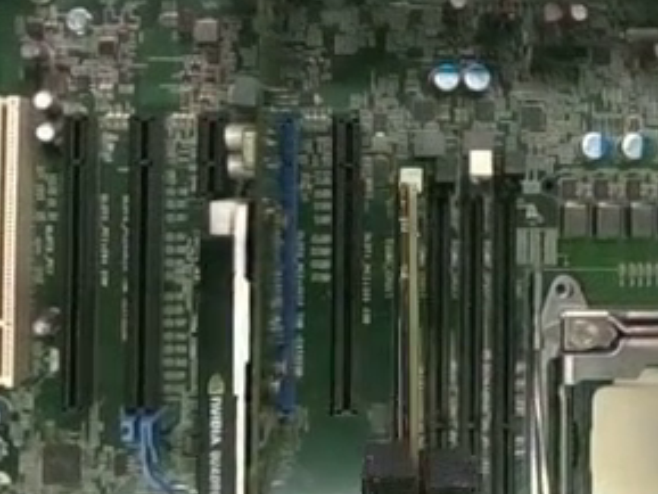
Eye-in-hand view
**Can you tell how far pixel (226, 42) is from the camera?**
0.277 meters

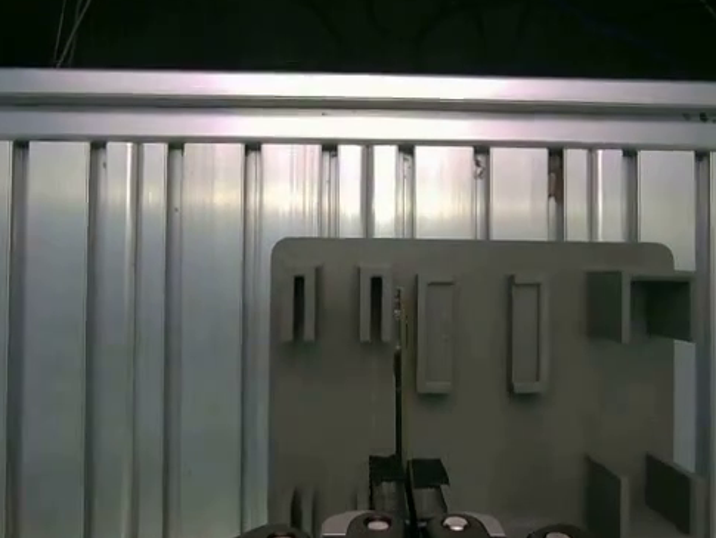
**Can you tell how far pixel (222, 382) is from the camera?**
0.302 meters

